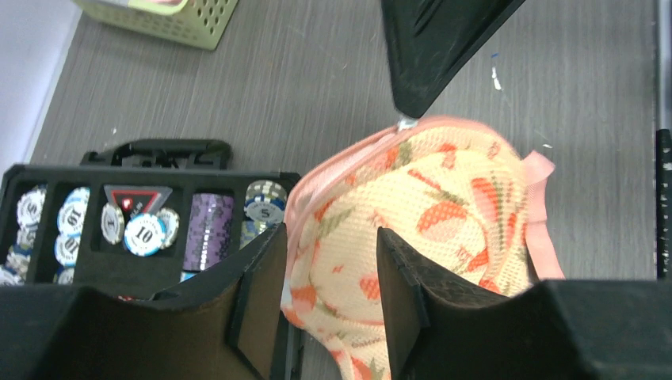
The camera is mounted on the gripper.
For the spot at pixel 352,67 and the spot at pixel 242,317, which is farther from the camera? spot at pixel 352,67
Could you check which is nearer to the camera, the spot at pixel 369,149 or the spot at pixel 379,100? spot at pixel 369,149
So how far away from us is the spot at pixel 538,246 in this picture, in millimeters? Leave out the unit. 306
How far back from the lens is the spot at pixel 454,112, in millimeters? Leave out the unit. 367
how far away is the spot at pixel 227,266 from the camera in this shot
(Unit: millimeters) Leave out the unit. 96
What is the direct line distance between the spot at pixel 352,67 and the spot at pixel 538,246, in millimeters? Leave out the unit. 269
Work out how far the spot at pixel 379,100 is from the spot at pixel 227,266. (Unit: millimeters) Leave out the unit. 322
